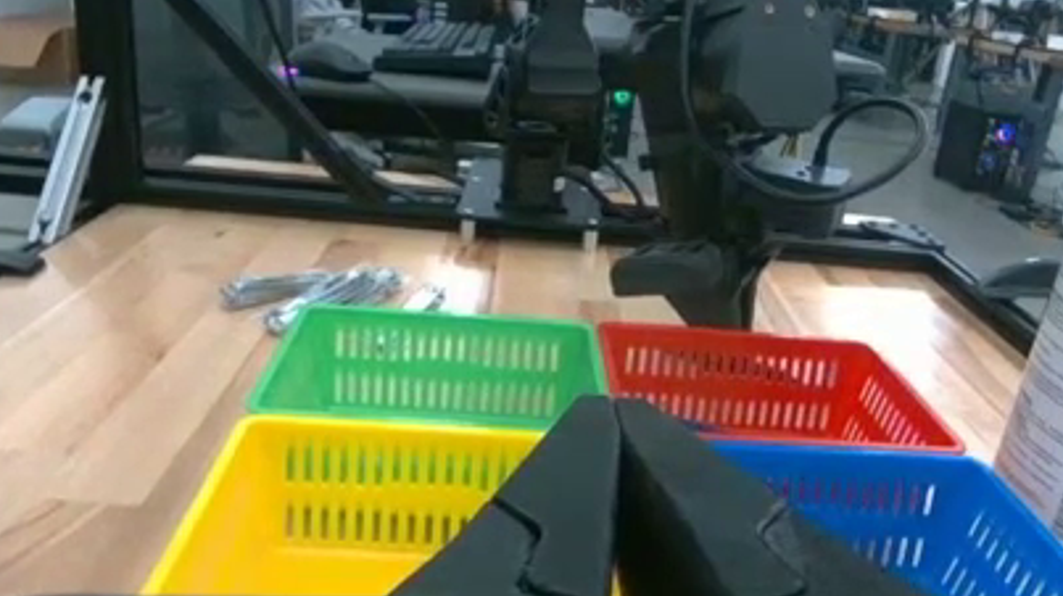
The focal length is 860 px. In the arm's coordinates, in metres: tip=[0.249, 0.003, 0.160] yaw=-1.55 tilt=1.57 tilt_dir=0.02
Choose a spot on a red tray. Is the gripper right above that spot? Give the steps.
Red tray: at (789, 391)
Where the gripper would land: below the image
Error right in the image ≈ 0.138 m
Error up in the image ≈ 0.320 m
Image right, in the arm's axes = (cos(yaw), sin(yaw)) = (cos(-1.55), sin(-1.55)) = (0.021, -1.000)
Image up, in the arm's axes = (-sin(yaw), cos(yaw)) = (1.000, 0.021)
Move = error right · image right + error up · image up = 0.138 · (0.021, -1.000) + 0.320 · (1.000, 0.021) = (0.323, -0.131) m
New position = tip + move = (0.249, 0.003) + (0.323, -0.131) = (0.572, -0.128) m
Distance to move = √(0.323² + (-0.131)²) = 0.349 m
Lined up (within 0.02 m)? 0.349 ≥ 0.02, so no
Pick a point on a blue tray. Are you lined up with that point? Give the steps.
Blue tray: at (929, 515)
Where the gripper would land: below the image
Error right in the image ≈ 0.166 m
Error up in the image ≈ 0.207 m
Image right, in the arm's axes = (cos(yaw), sin(yaw)) = (cos(-1.55), sin(-1.55)) = (0.021, -1.000)
Image up, in the arm's axes = (-sin(yaw), cos(yaw)) = (1.000, 0.021)
Move = error right · image right + error up · image up = 0.166 · (0.021, -1.000) + 0.207 · (1.000, 0.021) = (0.210, -0.162) m
New position = tip + move = (0.249, 0.003) + (0.210, -0.162) = (0.459, -0.159) m
Distance to move = √(0.210² + (-0.162)²) = 0.265 m
Lined up (within 0.02 m)? 0.265 ≥ 0.02, so no
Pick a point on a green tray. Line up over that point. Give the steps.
Green tray: at (367, 365)
Where the gripper would land: below the image
Error right in the image ≈ -0.090 m
Error up in the image ≈ 0.308 m
Image right, in the arm's axes = (cos(yaw), sin(yaw)) = (cos(-1.55), sin(-1.55)) = (0.021, -1.000)
Image up, in the arm's axes = (-sin(yaw), cos(yaw)) = (1.000, 0.021)
Move = error right · image right + error up · image up = -0.090 · (0.021, -1.000) + 0.308 · (1.000, 0.021) = (0.306, 0.096) m
New position = tip + move = (0.249, 0.003) + (0.306, 0.096) = (0.555, 0.099) m
Distance to move = √(0.306² + 0.096²) = 0.321 m
Lined up to begin with (within 0.02 m)? 0.321 ≥ 0.02, so no
